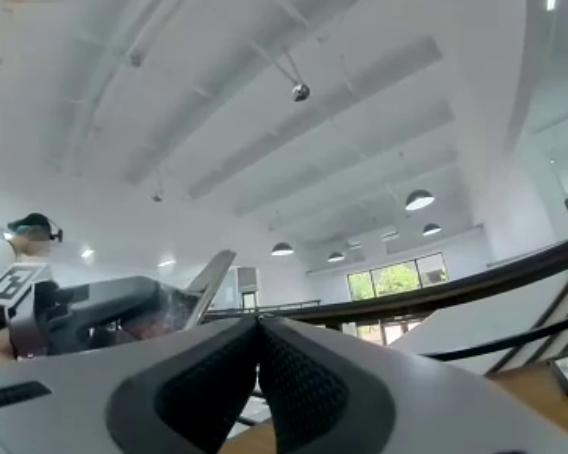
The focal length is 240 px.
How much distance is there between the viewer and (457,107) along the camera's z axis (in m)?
3.423

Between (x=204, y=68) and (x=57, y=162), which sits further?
(x=57, y=162)

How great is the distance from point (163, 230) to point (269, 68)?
13.446ft

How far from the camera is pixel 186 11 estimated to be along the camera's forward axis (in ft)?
5.426

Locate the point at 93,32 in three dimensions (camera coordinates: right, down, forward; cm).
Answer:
(-188.9, -188.7, 141.9)

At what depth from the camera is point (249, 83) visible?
2.512 m

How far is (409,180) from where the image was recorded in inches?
213.78

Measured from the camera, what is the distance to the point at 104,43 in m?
1.546

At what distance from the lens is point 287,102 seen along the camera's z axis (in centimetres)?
319.7

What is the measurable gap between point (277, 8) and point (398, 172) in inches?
178.39

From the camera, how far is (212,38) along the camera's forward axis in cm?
202.3

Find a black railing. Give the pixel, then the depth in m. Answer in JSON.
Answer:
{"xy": [470, 287], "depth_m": 0.623}

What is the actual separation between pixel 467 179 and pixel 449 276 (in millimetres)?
2935

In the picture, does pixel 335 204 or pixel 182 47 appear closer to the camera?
pixel 182 47

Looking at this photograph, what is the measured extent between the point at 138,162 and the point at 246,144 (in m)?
2.040

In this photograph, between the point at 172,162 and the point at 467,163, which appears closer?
the point at 172,162

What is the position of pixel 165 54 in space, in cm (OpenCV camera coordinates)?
(-134.9, -195.7, 205.9)

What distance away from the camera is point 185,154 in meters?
3.929
